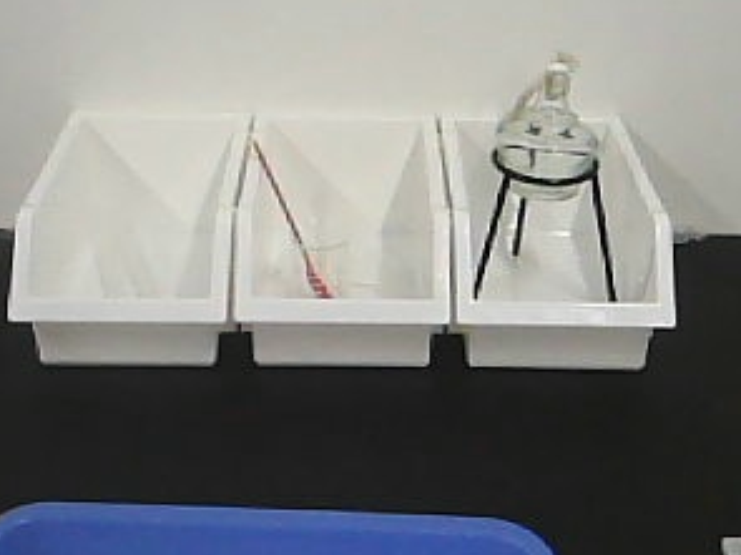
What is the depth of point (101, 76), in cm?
104.3
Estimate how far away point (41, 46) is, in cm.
102.9
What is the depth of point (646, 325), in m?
0.87
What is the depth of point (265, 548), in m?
0.72
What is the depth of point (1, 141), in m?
1.07
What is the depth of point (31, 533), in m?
0.72
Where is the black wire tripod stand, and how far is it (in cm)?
(611, 282), 99.4 cm
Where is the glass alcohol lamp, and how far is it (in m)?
(548, 159), 0.940 m
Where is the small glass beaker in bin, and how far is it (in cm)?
(322, 252), 104.3 cm
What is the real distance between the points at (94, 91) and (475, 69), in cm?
32.3
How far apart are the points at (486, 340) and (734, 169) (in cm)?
32.3
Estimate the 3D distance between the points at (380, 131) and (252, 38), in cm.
13.4
